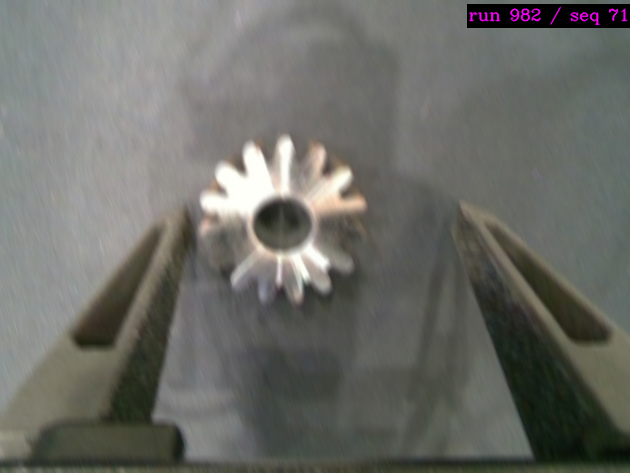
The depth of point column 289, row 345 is 14 centimetres.
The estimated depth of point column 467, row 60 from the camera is 12 centimetres.
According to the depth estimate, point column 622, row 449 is 7 centimetres from the camera.
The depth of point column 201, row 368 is 14 centimetres.
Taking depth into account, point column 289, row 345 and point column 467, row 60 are 10 centimetres apart.
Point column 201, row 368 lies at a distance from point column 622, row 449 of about 12 centimetres.
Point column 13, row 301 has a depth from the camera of 13 centimetres.
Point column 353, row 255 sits 14 centimetres from the camera.
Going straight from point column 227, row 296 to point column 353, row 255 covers 4 centimetres.
